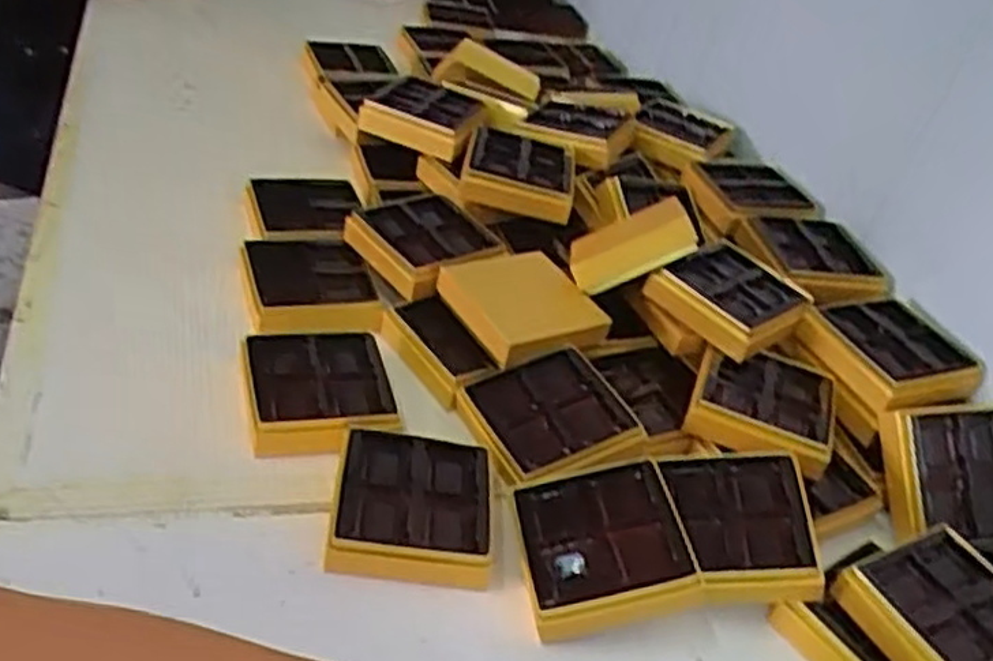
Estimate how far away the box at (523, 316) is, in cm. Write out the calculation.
Edge pixels: (437, 278), (609, 330)
Actual span ≈ 13.9 cm
Apparent span = √((609 - 437)² + (330 - 278)²) = 180 px
Focal length ≈ 910 px
Distance = focal length · actual span / apparent span = 910 · 13.9 / 180 = 70.3 cm
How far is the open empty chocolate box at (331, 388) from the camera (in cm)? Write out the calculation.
Edge pixels: (246, 397), (395, 398)
Actual span ≈ 10.2 cm
Apparent span = √((395 - 246)² + (398 - 397)²) = 149 px
Distance = focal length · actual span / apparent span = 910 · 10.2 / 149 = 62.3 cm
